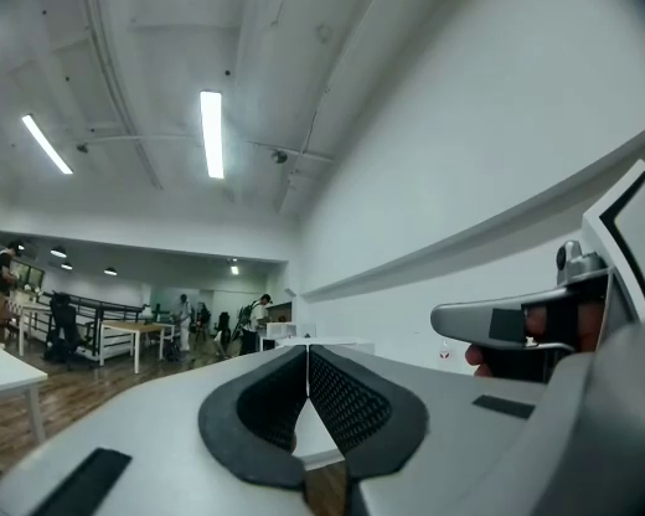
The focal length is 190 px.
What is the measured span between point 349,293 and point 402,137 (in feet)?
5.094

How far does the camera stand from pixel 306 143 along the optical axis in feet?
6.336

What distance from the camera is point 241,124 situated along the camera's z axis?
68.14 inches

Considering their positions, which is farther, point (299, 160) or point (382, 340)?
point (299, 160)

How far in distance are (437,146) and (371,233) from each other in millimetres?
784

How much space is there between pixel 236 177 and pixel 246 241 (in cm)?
110.9

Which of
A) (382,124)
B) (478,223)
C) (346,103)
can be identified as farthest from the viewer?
(346,103)

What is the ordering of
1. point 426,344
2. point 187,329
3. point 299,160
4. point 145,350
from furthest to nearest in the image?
point 187,329, point 145,350, point 299,160, point 426,344

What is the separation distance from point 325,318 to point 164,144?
11.293ft

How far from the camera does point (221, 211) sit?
3.120 m

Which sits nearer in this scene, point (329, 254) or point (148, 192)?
point (329, 254)

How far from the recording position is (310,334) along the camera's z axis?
8.715ft

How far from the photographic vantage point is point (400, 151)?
1.203 m

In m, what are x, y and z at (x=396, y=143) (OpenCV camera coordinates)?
(0.565, -0.854, 1.233)

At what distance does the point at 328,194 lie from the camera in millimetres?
2377

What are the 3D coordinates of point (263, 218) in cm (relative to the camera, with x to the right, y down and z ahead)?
(-111.3, -74.4, 339.5)

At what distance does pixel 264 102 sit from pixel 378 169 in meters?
1.491

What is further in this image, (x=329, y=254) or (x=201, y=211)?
(x=201, y=211)

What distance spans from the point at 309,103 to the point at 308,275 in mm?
2265

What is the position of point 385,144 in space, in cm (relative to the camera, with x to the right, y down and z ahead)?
(52.3, -92.0, 135.8)

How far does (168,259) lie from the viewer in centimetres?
419.7

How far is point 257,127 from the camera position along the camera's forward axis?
1.940 meters

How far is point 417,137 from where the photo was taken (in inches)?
41.30
